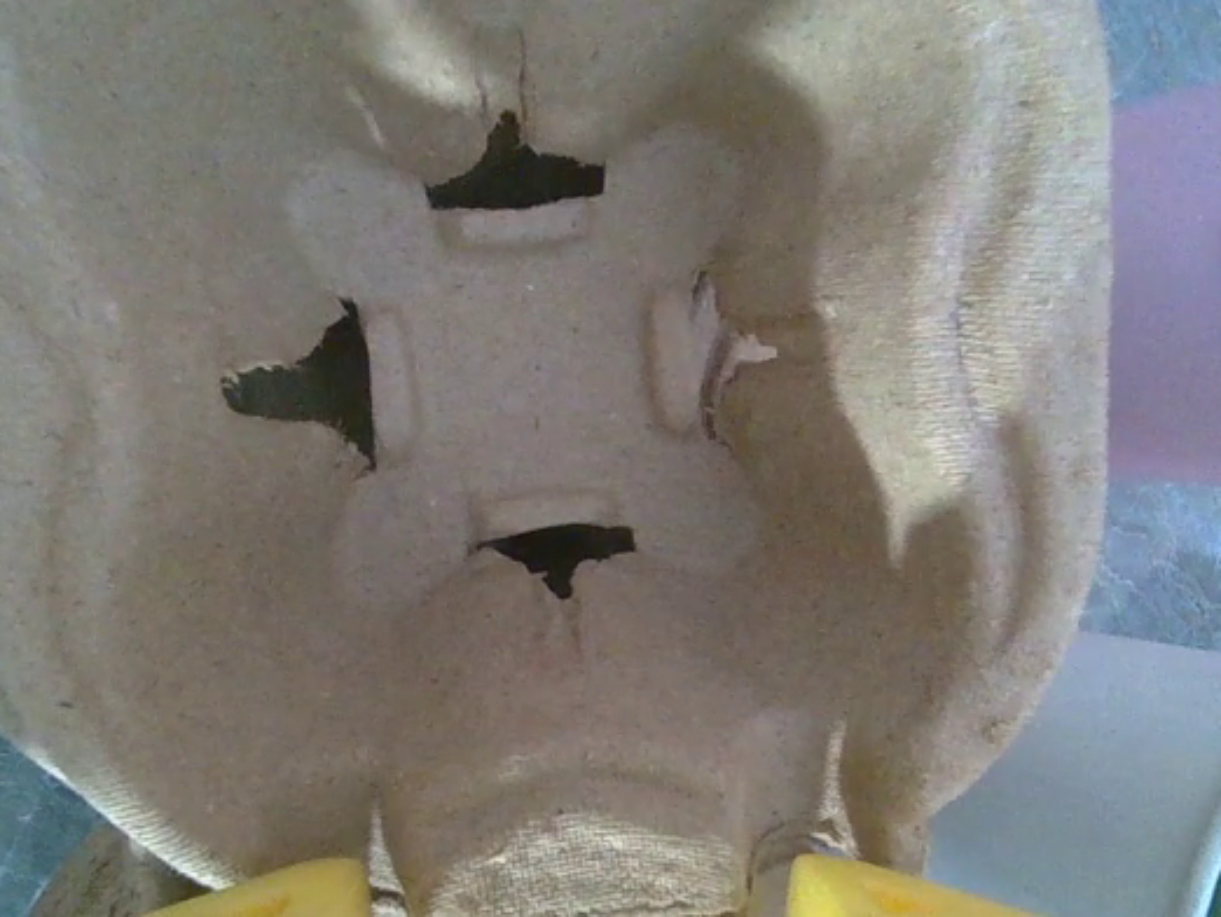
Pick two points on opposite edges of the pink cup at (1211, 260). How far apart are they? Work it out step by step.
Actual size ≈ 9.5 cm
Edges: (1211, 85), (1211, 483)
Size in pixels = 483 − 85 = 398 px
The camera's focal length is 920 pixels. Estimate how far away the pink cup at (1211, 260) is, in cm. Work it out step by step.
Distance = focal length × actual size ÷ size in pixels = 920 × 9.5 ÷ 398 = 22.0 cm
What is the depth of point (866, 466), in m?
0.094
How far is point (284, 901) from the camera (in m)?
0.079
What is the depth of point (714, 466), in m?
0.121
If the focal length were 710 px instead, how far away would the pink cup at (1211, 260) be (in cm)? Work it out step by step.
Distance = focal length × actual size ÷ size in pixels = 710 × 9.5 ÷ 398 = 16.9 cm
